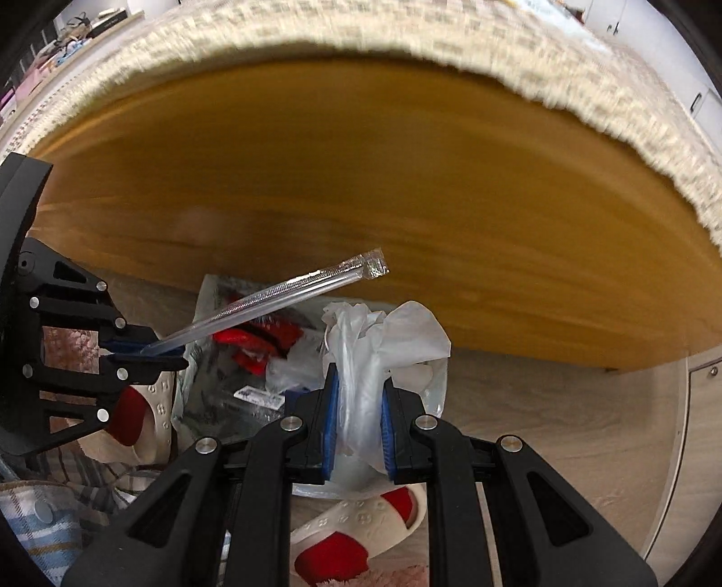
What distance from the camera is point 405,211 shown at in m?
0.147

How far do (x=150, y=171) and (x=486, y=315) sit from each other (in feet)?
1.047

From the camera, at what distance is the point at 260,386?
1.058ft

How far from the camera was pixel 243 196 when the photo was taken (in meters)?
0.158

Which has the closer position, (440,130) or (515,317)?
(440,130)

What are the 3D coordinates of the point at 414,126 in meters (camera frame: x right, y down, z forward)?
(0.022, -0.068, 0.093)

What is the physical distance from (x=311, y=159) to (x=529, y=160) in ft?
0.330

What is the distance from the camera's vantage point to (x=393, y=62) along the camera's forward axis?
67mm

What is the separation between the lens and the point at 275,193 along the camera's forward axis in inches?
5.98

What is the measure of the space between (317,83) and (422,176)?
0.064m

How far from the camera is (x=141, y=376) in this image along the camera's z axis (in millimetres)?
130

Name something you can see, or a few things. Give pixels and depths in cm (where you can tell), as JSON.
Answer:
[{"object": "fringed cream cloth", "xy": [632, 117]}, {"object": "straw", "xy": [271, 293]}, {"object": "big brown wooden panel", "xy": [406, 180], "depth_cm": 12.4}]

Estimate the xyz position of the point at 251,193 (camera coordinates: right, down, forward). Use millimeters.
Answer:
(-66, -66, 154)

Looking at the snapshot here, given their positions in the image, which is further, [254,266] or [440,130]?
[254,266]

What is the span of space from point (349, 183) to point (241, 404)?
0.298m

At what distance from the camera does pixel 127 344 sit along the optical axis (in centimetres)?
12.9

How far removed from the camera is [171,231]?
0.223 metres

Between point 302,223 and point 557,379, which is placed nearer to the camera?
point 302,223
